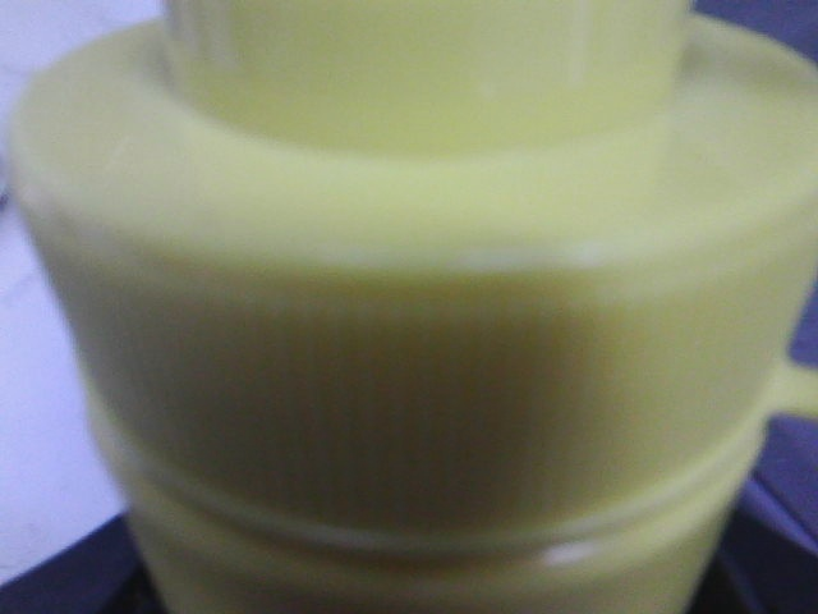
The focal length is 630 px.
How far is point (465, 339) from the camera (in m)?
0.19
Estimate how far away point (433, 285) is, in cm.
19.0
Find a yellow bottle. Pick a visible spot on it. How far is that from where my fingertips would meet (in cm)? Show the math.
Where the fingertips would meet: at (421, 465), depth ≈ 11.7 cm
Yellow bottle: at (430, 284), depth ≈ 19.0 cm
Forward = object depth - fingertip depth = 19.0 - 11.7 = 7.3 cm
Right of the fingertips ≈ 0.5 cm
Down from the fingertips ≈ -3.4 cm
Distance = √(forward² + right² + down²) = √(7.3² + 0.5² + (-3.4)²) = 8.1 cm
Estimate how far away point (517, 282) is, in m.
0.20
